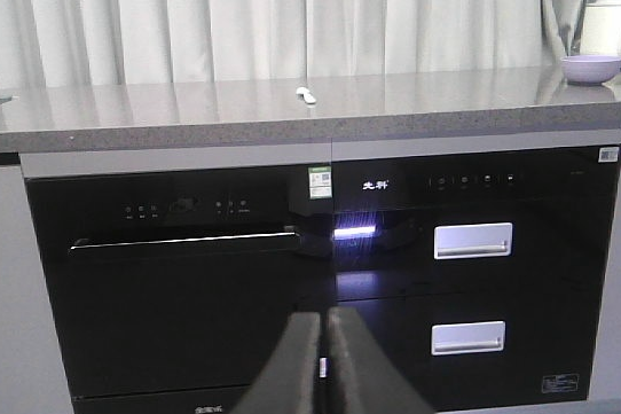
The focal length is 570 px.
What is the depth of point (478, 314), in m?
1.220
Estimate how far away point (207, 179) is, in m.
1.104
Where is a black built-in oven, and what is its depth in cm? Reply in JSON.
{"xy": [465, 257], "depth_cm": 116.2}
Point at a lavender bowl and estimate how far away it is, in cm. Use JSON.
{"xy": [582, 69], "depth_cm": 127.6}
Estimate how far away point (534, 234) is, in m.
1.159
